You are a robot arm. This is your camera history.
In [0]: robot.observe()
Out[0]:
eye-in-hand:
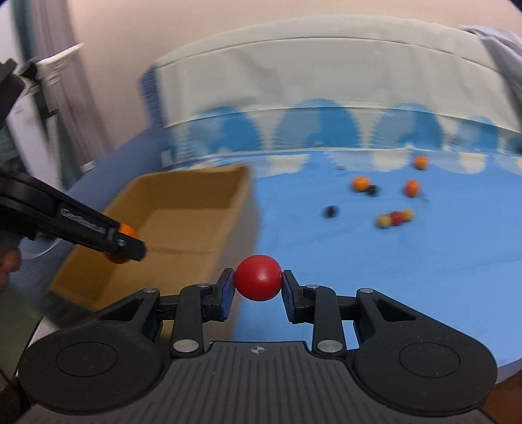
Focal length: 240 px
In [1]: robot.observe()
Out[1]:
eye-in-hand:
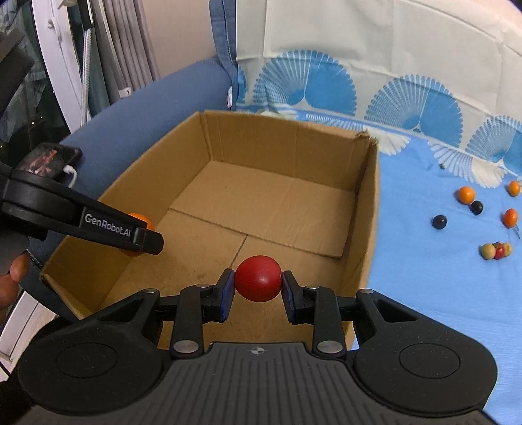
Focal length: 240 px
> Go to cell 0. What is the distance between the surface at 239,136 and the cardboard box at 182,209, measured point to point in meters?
The distance is about 0.307m.
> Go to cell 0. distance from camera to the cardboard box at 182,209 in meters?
About 0.555m from the camera.
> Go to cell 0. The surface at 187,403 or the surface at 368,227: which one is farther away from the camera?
The farther one is the surface at 368,227.
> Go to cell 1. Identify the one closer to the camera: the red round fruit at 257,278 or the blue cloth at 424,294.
The red round fruit.
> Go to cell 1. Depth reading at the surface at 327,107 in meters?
Maybe 0.545m.
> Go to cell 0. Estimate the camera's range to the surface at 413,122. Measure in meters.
Around 0.585m.
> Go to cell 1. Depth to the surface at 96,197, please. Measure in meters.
It's roughly 0.279m from the lens.
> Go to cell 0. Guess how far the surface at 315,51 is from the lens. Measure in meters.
Estimated at 0.559m.
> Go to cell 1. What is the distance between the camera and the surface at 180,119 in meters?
It's roughly 0.417m from the lens.
